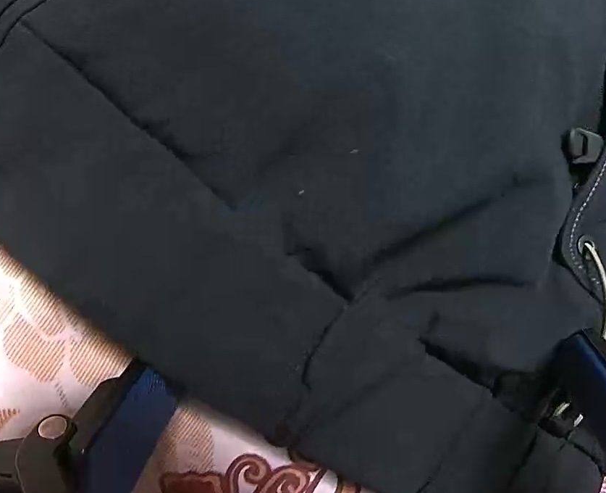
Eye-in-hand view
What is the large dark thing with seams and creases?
It is a piece of dark fabric clothing, most likely a jacket.
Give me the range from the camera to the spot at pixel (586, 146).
Approx. 119 millimeters.
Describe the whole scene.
A dark, creased garment fills most of the view, lying on a pale cloth with tan and reddish-brown patterns. Black and blue gripper fingers reach in from the lower left and the right. A light cord passes through an eyelet near the right edge.
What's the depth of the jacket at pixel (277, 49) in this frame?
Approx. 89 millimeters.
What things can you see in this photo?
There is a dark garment with a cord and a small black fitting, a patterned cloth under it, and black and blue gripper fingers at the edges.
